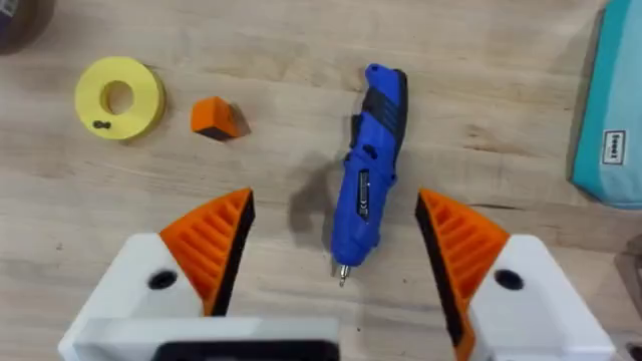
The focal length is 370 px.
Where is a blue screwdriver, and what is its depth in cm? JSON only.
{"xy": [373, 170], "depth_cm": 35.9}
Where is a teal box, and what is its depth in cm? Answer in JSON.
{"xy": [612, 100], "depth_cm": 36.3}
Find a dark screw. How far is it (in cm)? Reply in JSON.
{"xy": [100, 125], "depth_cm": 37.8}
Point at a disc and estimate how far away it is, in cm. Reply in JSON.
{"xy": [118, 95], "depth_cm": 40.2}
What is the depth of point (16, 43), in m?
0.405
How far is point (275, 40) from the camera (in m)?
0.403
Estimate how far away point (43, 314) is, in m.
0.401
